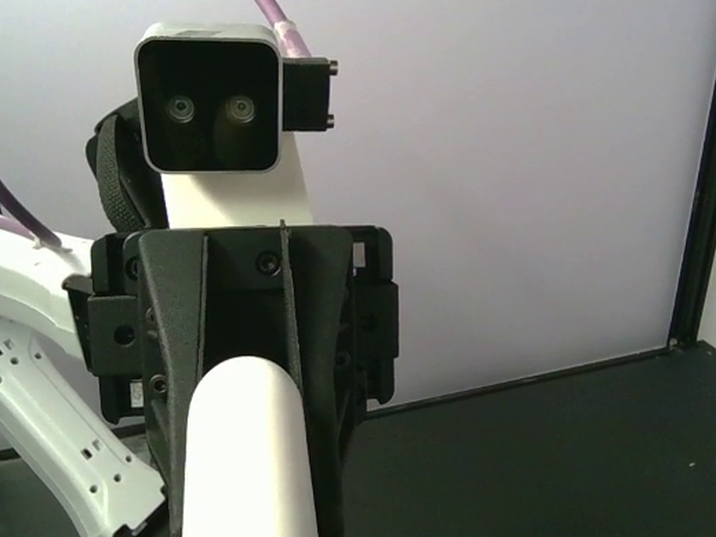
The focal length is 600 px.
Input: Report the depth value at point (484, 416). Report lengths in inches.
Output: 30.2 in
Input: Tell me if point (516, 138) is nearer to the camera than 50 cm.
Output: No
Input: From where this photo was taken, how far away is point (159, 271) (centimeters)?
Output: 15.7 cm
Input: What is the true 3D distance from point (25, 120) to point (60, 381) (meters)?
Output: 0.298 m
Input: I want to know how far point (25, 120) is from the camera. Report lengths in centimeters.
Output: 59.7 cm
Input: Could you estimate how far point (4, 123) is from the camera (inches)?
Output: 23.4 in
